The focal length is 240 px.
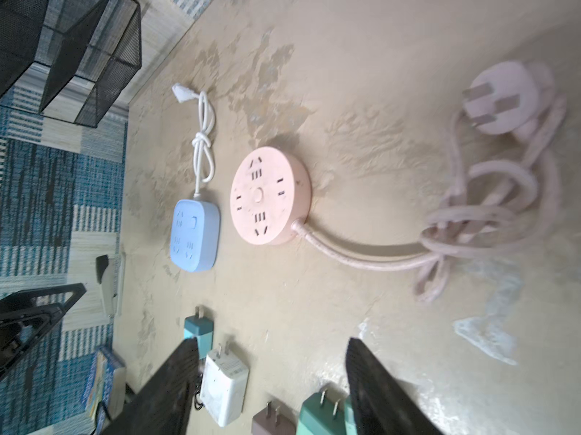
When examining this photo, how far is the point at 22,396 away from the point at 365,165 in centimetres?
91.5

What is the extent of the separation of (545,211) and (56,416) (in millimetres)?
1004

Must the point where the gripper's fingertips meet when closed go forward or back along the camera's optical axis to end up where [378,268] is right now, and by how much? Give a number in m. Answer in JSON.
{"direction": "forward", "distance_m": 0.097}

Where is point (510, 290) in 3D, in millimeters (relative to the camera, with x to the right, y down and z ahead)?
(133, 41, 161)

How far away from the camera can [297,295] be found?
26.1cm

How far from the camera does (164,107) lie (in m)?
0.526

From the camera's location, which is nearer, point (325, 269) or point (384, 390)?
point (384, 390)

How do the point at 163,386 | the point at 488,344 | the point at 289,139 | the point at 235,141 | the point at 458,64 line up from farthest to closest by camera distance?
the point at 235,141, the point at 289,139, the point at 458,64, the point at 488,344, the point at 163,386

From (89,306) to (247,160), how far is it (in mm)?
716

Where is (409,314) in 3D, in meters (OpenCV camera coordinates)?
(0.089, 0.069, 0.194)

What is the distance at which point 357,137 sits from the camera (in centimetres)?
23.2

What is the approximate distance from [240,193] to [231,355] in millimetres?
195

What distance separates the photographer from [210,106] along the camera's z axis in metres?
0.392

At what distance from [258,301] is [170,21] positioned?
54.7cm

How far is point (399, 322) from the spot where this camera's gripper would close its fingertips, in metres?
0.140

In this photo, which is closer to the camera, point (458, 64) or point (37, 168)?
point (458, 64)

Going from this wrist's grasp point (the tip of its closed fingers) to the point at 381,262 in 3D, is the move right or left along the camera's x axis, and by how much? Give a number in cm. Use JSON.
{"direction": "right", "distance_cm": 7.5}

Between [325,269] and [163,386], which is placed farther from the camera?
[325,269]

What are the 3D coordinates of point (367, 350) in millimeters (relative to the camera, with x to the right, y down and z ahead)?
(27, 44, 91)

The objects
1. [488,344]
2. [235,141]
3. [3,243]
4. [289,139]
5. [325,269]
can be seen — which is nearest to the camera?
[488,344]

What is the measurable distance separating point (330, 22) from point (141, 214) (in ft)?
1.758

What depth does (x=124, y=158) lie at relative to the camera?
75.6 centimetres

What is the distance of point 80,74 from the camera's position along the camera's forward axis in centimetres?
59.0

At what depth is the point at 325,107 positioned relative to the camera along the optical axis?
25.5cm

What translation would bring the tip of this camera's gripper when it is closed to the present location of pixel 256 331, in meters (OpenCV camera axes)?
(-0.036, 0.079, 0.200)

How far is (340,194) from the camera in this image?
238 mm

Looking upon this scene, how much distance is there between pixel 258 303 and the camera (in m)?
0.297
